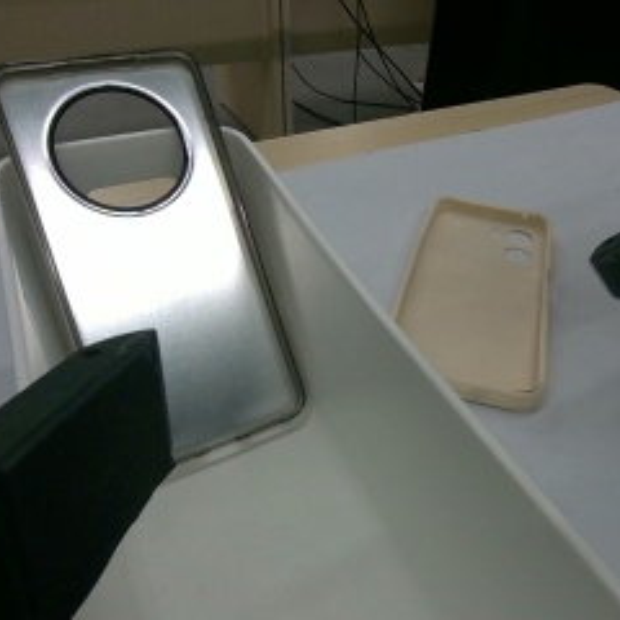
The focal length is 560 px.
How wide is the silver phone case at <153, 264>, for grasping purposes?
approximately 8.0cm
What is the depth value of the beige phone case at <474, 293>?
approximately 32.9cm
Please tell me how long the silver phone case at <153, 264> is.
approximately 16.5cm
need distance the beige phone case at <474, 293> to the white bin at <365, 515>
approximately 15.7cm
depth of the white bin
approximately 21.4cm
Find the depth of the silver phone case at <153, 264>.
approximately 23.1cm
